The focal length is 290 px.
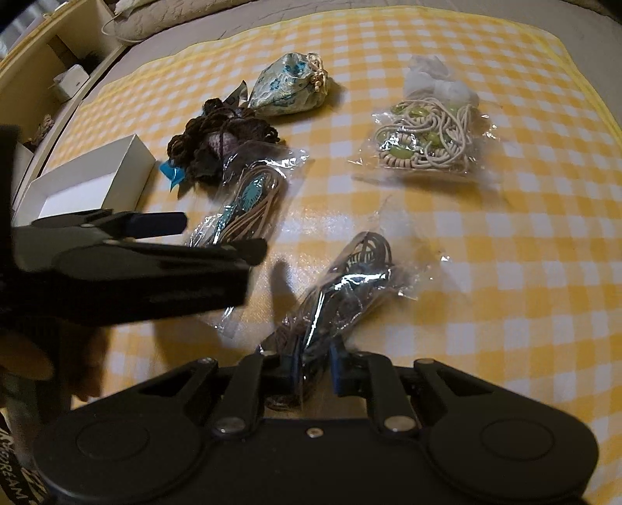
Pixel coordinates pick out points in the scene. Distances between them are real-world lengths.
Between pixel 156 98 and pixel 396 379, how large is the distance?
1.735 feet

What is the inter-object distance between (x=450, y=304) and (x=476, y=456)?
14.2 cm

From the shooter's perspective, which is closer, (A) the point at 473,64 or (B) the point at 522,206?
(B) the point at 522,206

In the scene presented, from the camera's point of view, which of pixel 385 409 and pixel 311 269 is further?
pixel 311 269

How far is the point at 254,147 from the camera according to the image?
0.235 m

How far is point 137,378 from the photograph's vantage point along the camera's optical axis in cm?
20.8

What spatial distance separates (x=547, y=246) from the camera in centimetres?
16.5

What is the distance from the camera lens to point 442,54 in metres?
0.259

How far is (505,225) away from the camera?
0.178 metres

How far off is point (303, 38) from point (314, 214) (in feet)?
1.072

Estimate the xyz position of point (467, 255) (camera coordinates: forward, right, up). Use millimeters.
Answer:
(178, 101, 9)

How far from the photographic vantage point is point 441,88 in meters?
0.199

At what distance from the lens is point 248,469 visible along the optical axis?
1.67 inches

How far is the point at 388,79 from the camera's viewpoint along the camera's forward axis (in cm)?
25.8

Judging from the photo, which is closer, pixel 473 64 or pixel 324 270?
pixel 324 270

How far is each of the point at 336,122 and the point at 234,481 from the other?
0.905 feet

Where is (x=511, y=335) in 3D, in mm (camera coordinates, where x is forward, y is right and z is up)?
(154, 124, -43)
